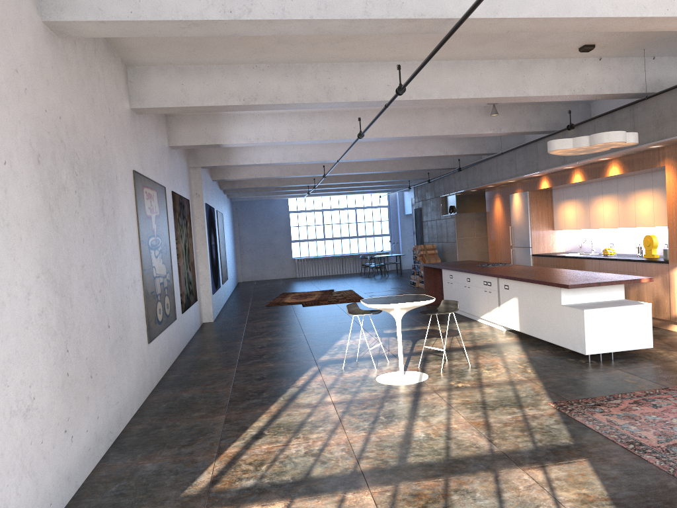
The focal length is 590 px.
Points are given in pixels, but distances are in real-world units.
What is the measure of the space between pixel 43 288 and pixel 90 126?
81.0 inches

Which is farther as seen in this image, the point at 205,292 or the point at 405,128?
the point at 205,292

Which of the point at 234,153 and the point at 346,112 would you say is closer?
the point at 346,112

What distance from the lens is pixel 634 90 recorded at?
8.26 m

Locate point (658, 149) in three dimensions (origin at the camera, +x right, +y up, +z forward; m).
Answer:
(4.36, 1.73, 8.64)

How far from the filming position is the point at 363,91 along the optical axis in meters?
7.63

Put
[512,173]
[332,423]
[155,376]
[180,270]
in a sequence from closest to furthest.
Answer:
[332,423]
[155,376]
[180,270]
[512,173]

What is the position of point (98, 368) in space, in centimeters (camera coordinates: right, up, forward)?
(-229, -88, 507)

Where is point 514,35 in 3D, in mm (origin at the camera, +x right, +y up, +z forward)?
(1783, 2742, 6940)

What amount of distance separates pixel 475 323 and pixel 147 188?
5975mm

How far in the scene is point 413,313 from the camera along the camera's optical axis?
40.4 ft

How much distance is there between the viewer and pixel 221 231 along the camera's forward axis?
17769 millimetres

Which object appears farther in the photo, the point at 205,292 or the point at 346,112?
the point at 205,292

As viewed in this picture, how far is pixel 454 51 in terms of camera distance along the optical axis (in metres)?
7.40

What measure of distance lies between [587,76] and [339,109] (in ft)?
13.7

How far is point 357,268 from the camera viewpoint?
26.6 metres

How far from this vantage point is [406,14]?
4.77 metres

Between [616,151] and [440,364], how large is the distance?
14.2ft

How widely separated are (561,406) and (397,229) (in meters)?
21.8

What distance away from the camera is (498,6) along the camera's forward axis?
16.1ft

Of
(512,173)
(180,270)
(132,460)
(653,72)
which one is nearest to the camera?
(132,460)

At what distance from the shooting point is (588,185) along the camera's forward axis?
11534 millimetres

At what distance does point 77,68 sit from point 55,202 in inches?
59.2
